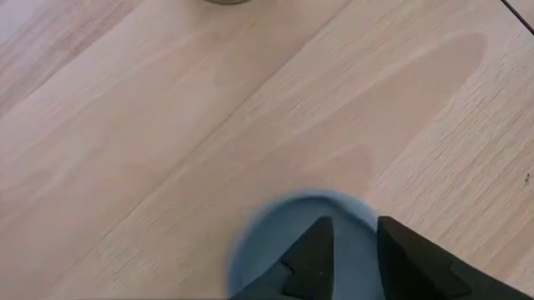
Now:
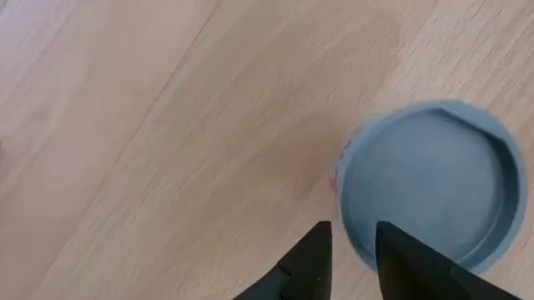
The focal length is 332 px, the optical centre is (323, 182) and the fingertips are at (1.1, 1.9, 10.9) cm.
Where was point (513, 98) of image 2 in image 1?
[463, 231]
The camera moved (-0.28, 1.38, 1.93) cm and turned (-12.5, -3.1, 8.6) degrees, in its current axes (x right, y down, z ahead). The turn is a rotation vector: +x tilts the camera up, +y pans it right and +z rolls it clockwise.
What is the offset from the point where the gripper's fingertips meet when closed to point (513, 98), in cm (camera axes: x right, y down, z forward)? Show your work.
In image 1: (463, 231)
Lens distortion: small
Without the rotation = (463, 231) rotated by (12.5, 3.1, -8.6) degrees = (485, 135)
Disparity in y = 135 − 98 = 37 px
Pixels from centre = 135 − 182 = -47 px
Depth = (focal length × move down − pixels from centre × move ahead) / disparity = (332 × 1.38 − (-47) × 1.93) / 37 = (458.16 − (-90.71)) / 37 = 548.87 / 37 = 14.8 cm
Right of the camera = (x − centre x) × depth / focal length = (513 − 323) × 14.8 / 332 = 8.5 cm
Down from the camera = (y − centre y) × depth / focal length = (98 − 182) × 14.8 / 332 = -3.7 cm
From the fingertips = (right, down, depth) − fingertips = (8.5, -3.7, 14.8) − (1.1, 1.9, 10.9) = (7.4, -5.6, 3.9) cm
Between the fingers? no
